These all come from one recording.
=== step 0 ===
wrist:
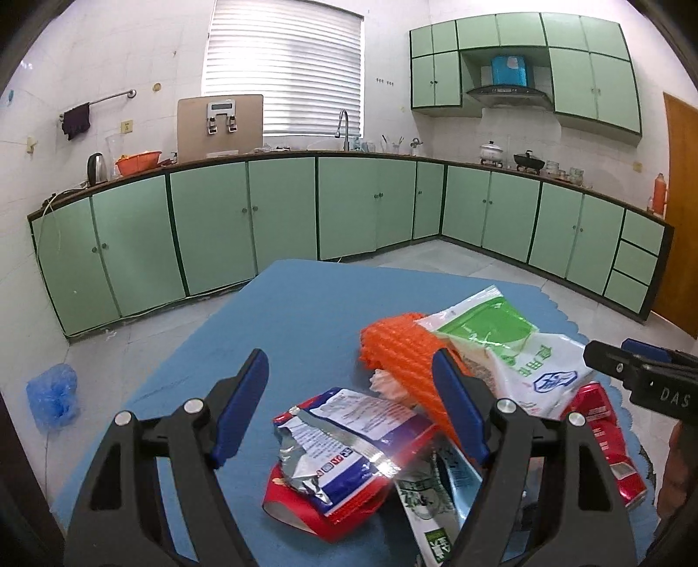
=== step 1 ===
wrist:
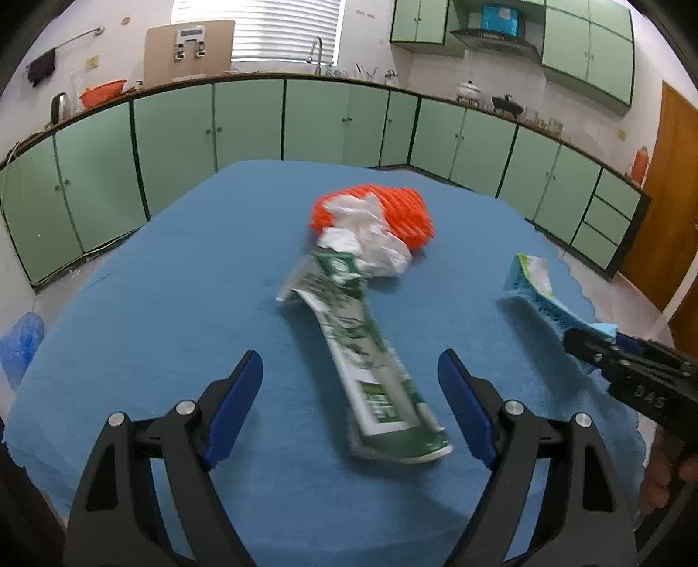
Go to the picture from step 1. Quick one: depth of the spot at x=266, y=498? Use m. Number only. 0.094
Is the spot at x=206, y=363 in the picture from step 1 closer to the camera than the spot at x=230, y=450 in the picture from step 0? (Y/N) N
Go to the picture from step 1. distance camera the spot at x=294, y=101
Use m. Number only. 1.285
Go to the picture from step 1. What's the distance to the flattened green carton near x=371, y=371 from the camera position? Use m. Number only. 0.128
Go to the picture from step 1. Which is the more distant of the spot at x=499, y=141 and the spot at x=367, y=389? spot at x=499, y=141
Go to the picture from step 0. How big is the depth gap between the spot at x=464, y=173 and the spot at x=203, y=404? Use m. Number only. 2.025
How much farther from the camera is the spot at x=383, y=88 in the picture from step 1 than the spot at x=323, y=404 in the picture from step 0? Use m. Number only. 1.437
